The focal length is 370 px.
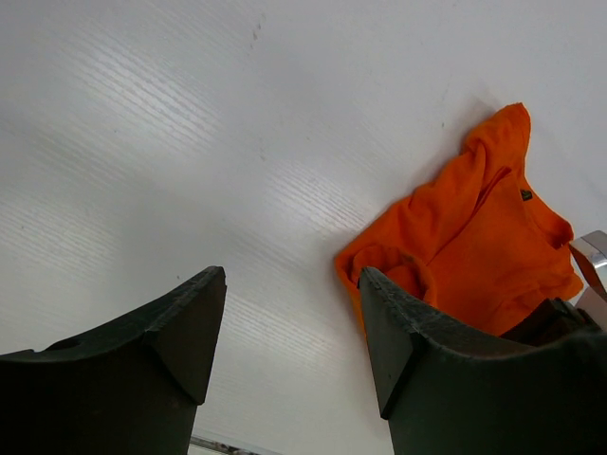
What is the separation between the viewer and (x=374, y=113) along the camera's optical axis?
1.019 feet

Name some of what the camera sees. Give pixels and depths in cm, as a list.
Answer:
- orange t-shirt (474, 246): 35.8 cm

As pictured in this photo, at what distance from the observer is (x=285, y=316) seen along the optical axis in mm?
317

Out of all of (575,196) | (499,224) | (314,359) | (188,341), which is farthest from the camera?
(575,196)

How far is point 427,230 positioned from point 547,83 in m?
0.205

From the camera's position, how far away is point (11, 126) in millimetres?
225

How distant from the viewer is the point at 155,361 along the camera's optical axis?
8.1 centimetres

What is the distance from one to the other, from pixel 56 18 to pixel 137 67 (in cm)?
4.9

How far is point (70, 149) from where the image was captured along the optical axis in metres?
0.238

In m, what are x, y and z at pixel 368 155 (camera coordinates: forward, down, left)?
(0.317, -0.066, -0.053)

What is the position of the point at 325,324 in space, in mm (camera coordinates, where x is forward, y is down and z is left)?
(334, 83, -18)

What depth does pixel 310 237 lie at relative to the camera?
0.311 metres

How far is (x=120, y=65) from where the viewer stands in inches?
9.41

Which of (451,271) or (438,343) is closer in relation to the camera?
(438,343)

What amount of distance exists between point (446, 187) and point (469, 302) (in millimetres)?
118

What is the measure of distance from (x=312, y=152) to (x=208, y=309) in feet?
0.656

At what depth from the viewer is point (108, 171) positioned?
0.248 metres

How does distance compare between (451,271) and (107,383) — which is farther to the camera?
(451,271)
